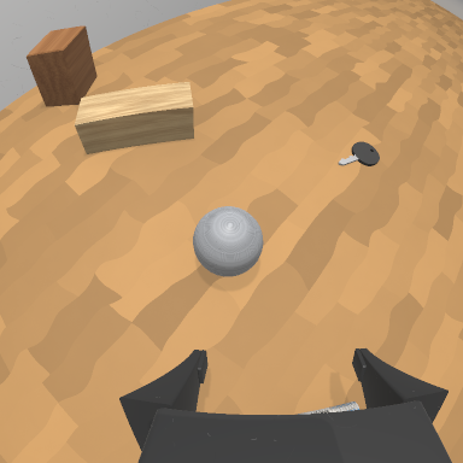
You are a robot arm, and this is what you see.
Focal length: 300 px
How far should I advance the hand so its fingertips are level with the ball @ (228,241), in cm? 3.9 centimetres
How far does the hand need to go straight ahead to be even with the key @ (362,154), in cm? 15.9 centimetres
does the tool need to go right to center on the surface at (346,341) Yep
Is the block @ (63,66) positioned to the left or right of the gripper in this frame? Left
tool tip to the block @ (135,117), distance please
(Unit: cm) 19.6 centimetres
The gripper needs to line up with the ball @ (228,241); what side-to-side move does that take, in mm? 28 millimetres to the left
